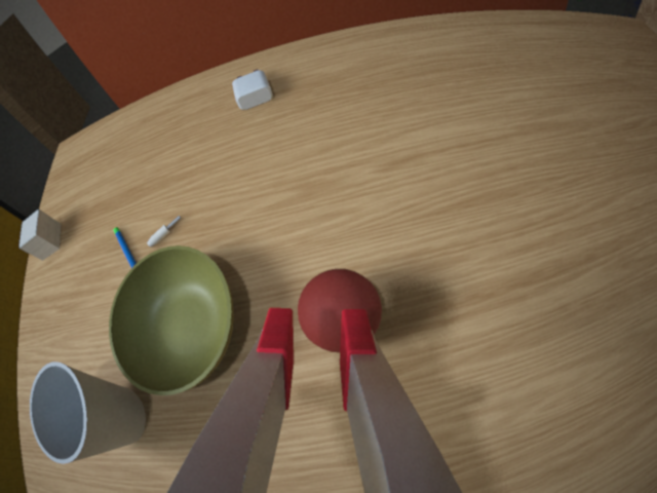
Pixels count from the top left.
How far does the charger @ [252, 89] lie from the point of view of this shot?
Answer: 34.4 cm
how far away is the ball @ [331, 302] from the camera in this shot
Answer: 20.1 cm
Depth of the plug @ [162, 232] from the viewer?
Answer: 30.6 cm
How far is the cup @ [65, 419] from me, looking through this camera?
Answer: 20.1 cm
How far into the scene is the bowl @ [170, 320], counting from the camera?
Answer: 27.1 cm
